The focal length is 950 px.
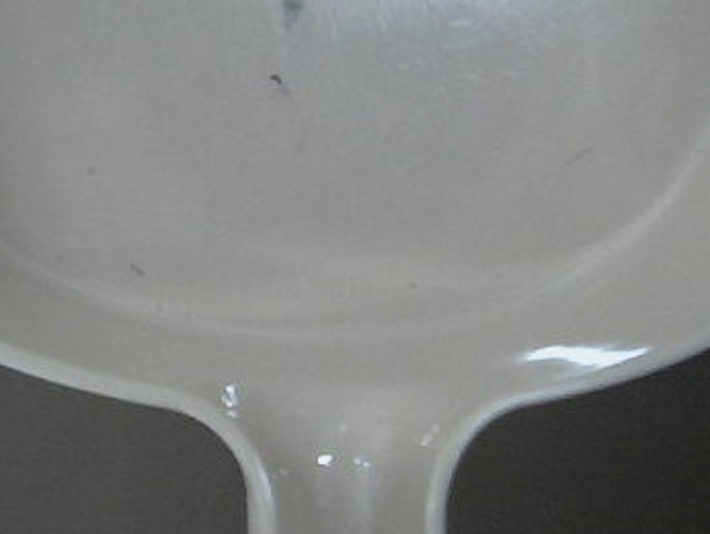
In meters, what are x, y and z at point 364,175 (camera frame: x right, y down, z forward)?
(0.002, -0.019, 0.200)

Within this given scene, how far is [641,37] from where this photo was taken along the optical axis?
209 mm

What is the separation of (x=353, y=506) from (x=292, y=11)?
10.3cm

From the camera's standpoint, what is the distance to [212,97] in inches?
7.82

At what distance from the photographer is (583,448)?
325 mm

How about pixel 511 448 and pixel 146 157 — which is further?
pixel 511 448

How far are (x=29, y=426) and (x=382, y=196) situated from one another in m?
0.17

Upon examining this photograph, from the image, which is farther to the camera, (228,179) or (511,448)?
(511,448)

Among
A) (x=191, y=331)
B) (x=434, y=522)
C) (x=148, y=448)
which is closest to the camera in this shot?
(x=434, y=522)

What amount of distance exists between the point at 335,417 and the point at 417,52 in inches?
3.28

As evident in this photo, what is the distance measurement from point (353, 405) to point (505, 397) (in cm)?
2.6

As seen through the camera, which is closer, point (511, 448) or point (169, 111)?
point (169, 111)

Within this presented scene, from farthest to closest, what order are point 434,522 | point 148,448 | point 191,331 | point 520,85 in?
point 148,448 → point 520,85 → point 191,331 → point 434,522

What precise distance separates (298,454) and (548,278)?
0.224 ft

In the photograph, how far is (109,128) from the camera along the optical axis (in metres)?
0.20

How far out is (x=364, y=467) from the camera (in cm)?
15.9

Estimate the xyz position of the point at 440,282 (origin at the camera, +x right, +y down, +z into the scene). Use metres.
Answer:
(0.017, 0.003, 0.197)

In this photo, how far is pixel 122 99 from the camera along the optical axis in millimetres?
196

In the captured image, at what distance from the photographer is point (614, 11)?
0.689 feet

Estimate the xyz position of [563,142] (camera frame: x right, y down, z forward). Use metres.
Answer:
(0.043, -0.026, 0.205)

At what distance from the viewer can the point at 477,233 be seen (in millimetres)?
200

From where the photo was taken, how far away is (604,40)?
0.21 meters

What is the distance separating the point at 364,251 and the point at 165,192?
43mm
